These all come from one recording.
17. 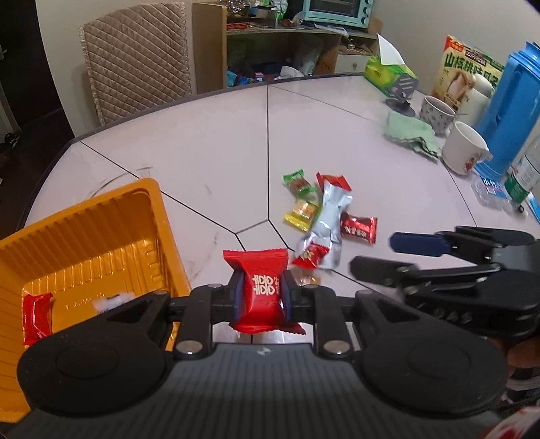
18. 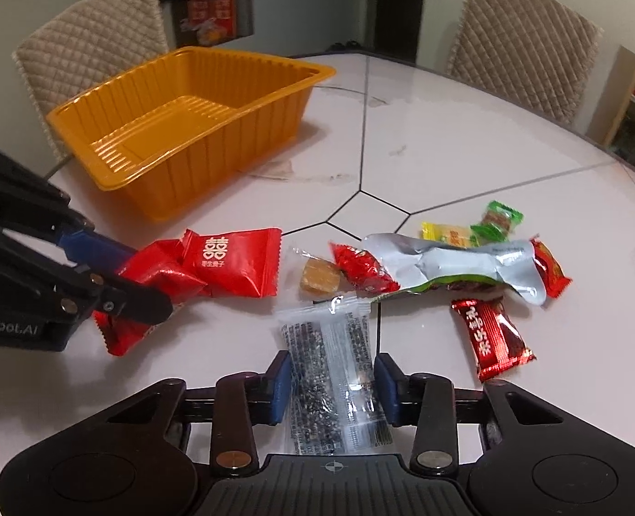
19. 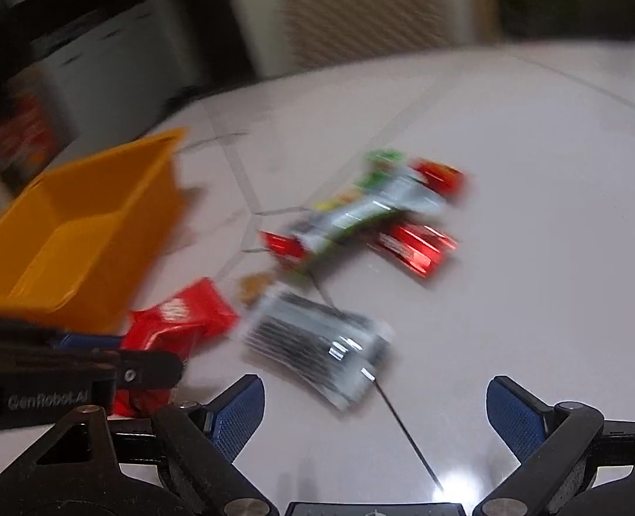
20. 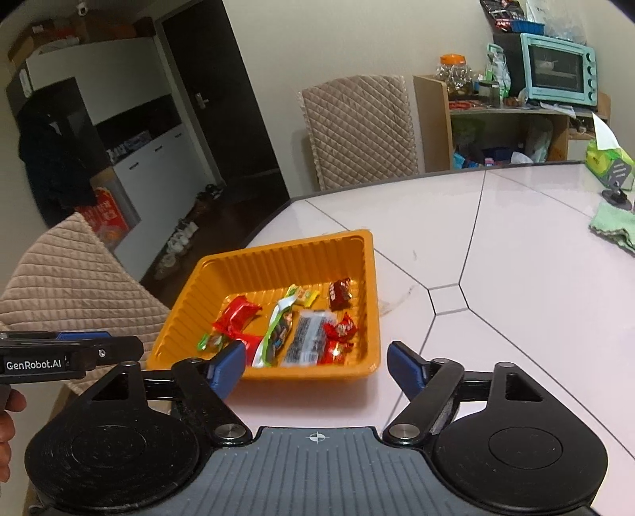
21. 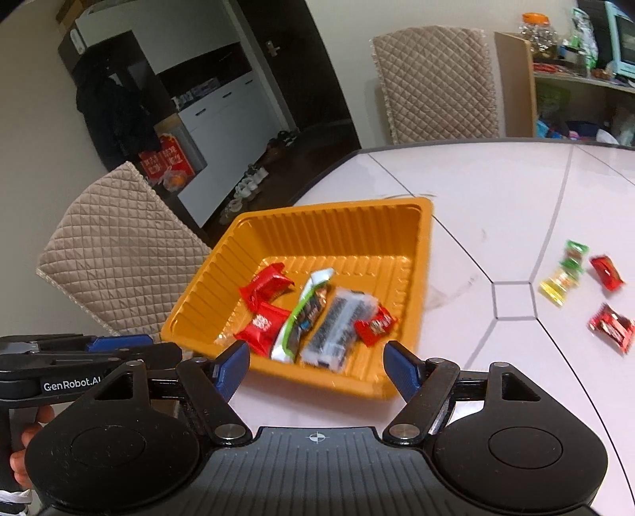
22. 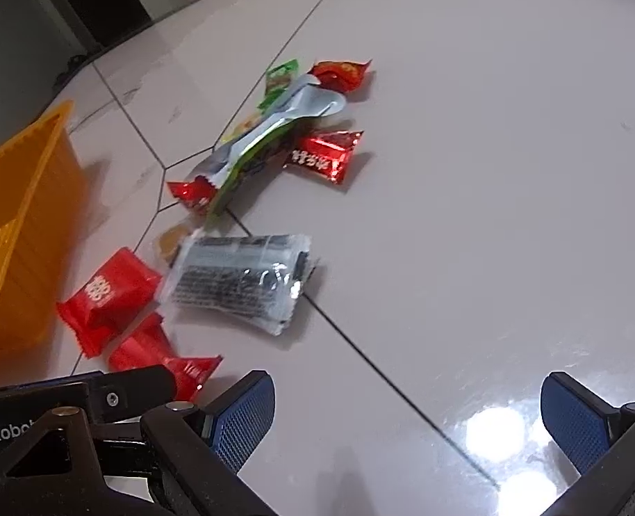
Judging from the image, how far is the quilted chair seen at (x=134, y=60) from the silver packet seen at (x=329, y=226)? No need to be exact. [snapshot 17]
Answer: 100 cm
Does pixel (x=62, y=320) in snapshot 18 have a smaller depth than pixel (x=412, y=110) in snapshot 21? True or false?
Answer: True
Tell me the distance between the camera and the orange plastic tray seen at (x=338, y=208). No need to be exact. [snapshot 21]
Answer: 34 cm
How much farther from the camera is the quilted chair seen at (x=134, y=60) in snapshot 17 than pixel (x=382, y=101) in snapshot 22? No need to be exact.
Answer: 45 cm
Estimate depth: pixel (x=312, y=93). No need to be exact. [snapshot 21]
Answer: 264 cm
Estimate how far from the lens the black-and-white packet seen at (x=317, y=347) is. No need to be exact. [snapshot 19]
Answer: 23 cm
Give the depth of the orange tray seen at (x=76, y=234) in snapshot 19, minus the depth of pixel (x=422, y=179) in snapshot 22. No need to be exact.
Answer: 19 cm
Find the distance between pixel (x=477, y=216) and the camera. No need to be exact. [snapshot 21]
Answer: 35 cm
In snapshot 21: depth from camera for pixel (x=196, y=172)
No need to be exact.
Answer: 203 cm
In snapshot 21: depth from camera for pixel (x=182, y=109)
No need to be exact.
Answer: 180 cm
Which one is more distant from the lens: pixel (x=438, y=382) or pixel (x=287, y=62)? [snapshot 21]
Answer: Pixel (x=287, y=62)
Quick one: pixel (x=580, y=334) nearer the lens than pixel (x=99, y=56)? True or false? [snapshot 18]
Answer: True
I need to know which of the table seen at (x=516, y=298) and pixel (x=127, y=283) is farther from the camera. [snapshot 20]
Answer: Pixel (x=127, y=283)
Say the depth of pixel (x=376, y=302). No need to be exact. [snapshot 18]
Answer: 20 cm
